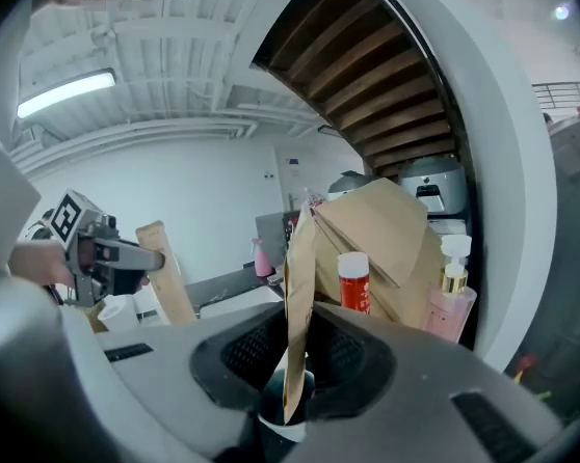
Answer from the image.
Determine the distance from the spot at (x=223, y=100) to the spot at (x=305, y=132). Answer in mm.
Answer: 1684 millimetres.
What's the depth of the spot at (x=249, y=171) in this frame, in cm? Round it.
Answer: 255 centimetres.
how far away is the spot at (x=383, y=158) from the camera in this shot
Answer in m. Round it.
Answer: 2.00 metres.
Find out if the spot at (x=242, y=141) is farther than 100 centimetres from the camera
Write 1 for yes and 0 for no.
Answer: 1
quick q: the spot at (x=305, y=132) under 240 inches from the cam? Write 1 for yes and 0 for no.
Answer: 1
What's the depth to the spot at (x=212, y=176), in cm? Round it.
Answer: 227 centimetres.
